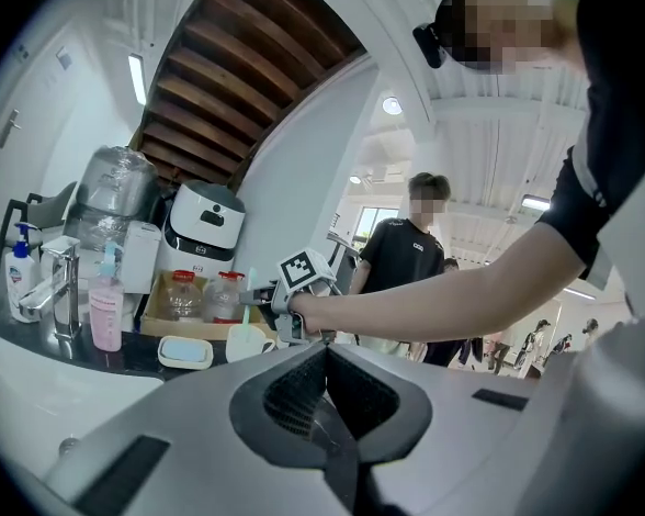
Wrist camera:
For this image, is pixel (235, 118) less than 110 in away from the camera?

yes

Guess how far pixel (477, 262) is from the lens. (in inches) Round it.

163 in

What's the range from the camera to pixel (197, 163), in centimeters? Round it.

155 cm

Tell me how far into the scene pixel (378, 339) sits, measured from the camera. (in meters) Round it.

0.77 m

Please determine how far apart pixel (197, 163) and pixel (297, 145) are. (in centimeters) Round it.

136 cm

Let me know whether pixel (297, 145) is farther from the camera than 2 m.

no

